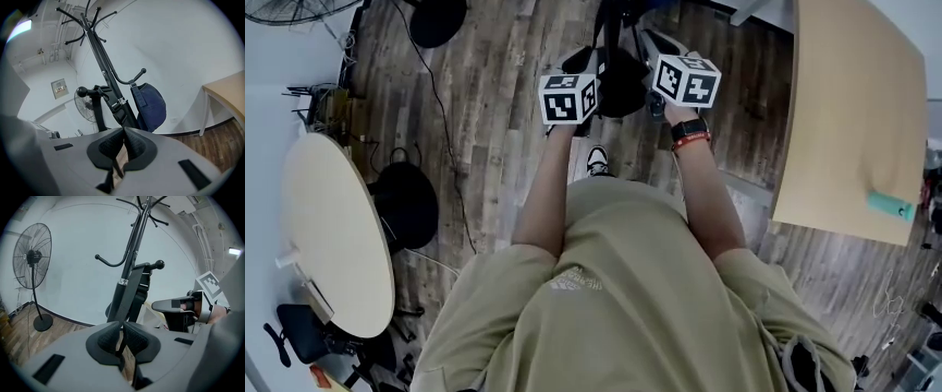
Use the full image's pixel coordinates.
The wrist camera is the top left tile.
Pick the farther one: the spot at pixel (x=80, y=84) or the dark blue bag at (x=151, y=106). The spot at pixel (x=80, y=84).
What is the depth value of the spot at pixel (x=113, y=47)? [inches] Approx. 27.0 inches.
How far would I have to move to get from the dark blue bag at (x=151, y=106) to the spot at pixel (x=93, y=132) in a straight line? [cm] Approx. 234.5 centimeters.
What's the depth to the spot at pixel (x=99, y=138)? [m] Approx. 0.064 meters.
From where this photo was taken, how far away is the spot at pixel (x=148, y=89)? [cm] Approx. 19.5 centimeters.
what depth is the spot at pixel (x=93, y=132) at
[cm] Approx. 180.6 centimeters.
